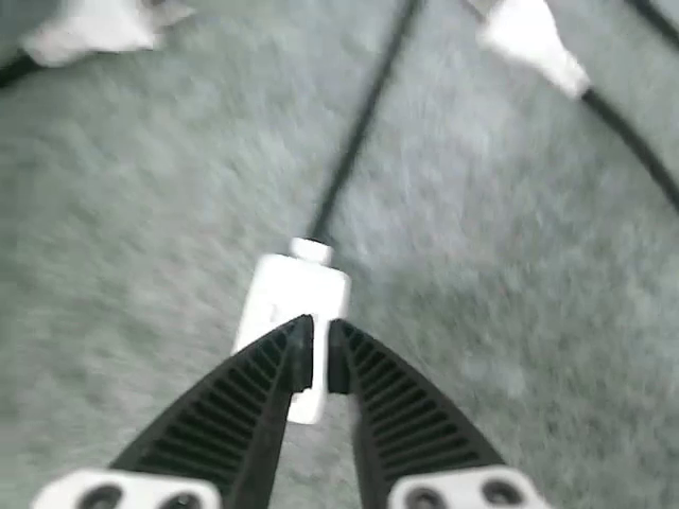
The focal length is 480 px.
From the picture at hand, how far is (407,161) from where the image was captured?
0.554ft

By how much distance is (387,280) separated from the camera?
17.1 cm

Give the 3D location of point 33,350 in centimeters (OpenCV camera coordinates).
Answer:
(-10.9, 3.3, 16.5)

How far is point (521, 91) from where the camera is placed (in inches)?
6.68

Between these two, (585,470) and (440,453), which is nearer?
(440,453)

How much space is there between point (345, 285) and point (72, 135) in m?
0.105

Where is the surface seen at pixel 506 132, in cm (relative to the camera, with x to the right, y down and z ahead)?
(5.5, -4.4, 17.0)

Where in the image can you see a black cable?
(360, 139)

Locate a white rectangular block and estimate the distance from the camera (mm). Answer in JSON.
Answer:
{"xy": [292, 302], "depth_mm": 165}

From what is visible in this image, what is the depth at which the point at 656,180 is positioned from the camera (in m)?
0.174

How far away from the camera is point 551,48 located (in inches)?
6.37

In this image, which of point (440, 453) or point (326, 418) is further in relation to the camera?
point (326, 418)

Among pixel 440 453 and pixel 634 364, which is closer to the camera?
pixel 440 453

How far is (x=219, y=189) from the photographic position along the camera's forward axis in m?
0.166

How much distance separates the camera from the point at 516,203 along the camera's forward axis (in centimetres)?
17.2

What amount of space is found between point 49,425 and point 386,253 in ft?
0.432

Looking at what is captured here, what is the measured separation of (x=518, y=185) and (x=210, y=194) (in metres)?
0.109

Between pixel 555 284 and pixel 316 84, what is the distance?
0.365 feet

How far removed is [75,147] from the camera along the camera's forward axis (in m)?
0.162
